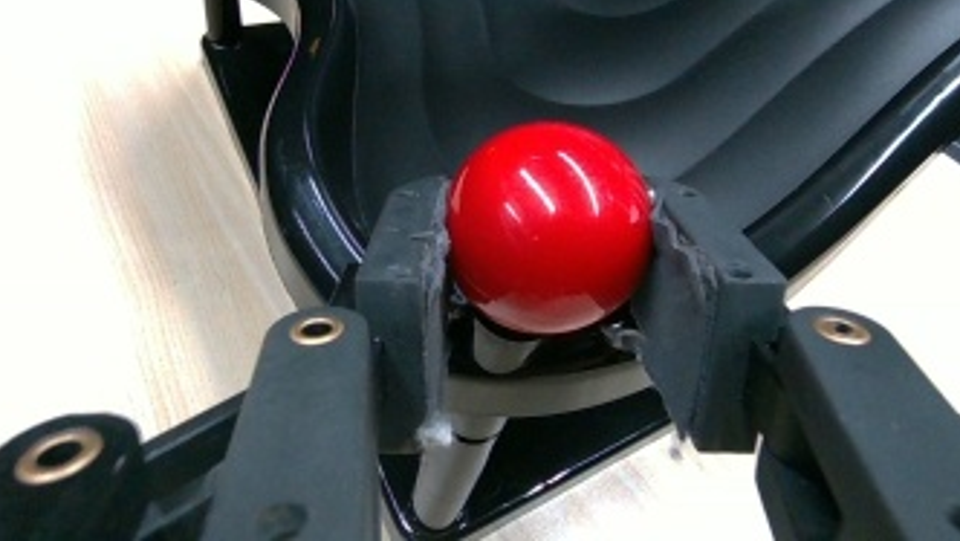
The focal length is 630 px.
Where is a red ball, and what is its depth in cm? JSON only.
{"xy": [547, 198], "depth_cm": 8.6}
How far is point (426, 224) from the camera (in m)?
0.09
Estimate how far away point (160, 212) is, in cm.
25.5
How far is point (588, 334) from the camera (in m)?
0.10
